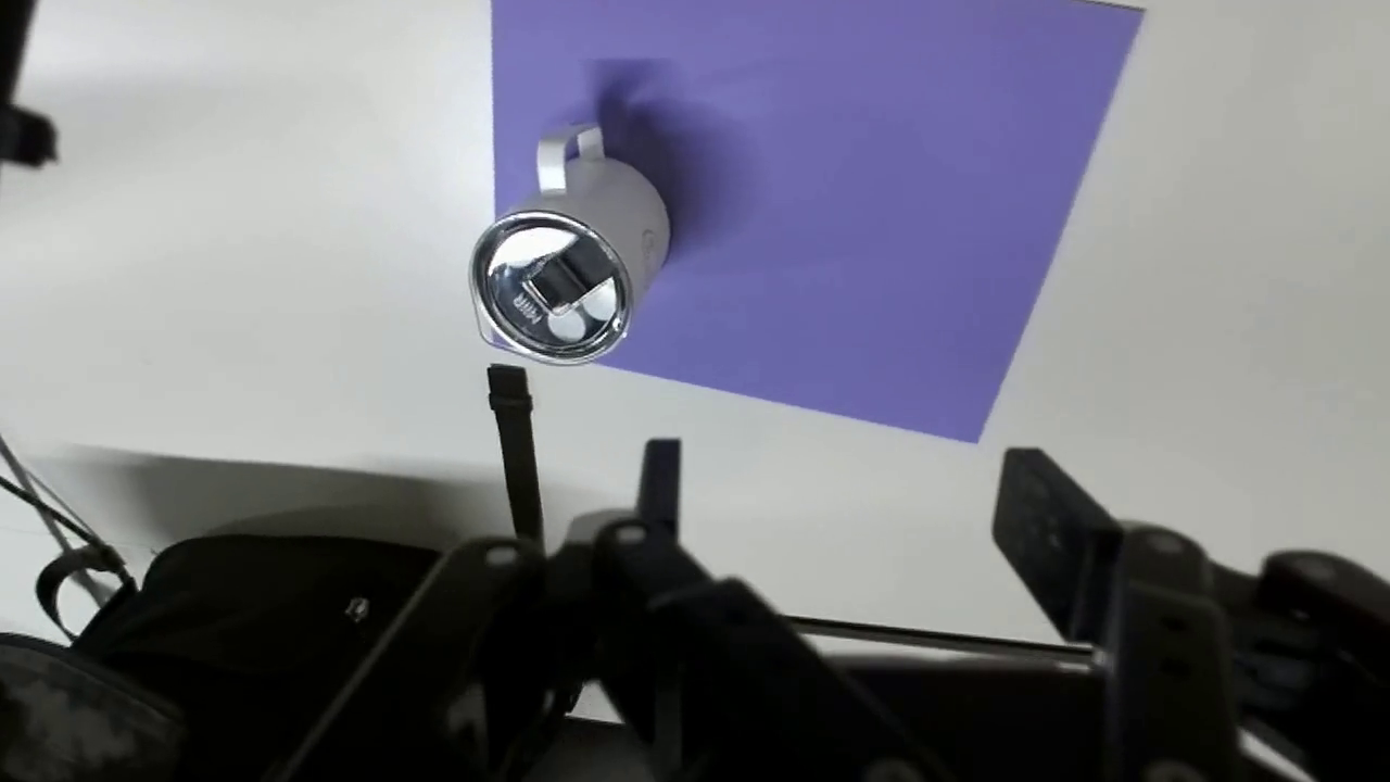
Suppose the wrist-camera picture is spun 180 degrees. Of the handle or the lid, which ends up closer to the image's bottom? Return JSON.

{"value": "the handle"}

If the photo were flipped upside down, which of the lid or the handle would end up nearer the bottom edge? Return JSON.

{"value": "the handle"}

